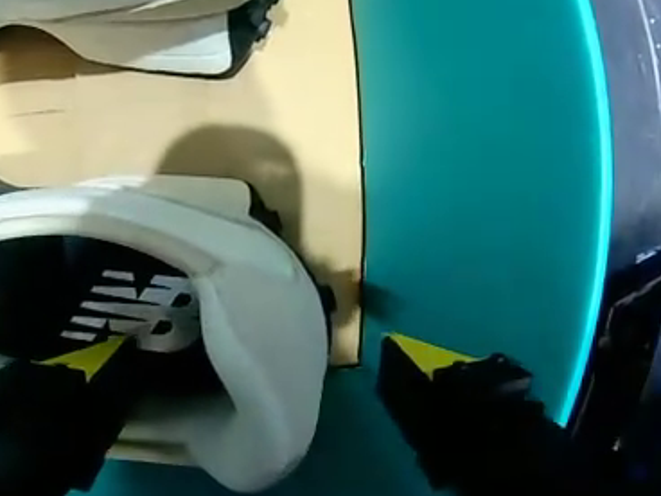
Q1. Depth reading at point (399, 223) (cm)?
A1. ~16.9 centimeters.

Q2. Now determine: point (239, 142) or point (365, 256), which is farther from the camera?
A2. Point (365, 256).

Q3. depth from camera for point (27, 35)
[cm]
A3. ~12.1 centimeters.

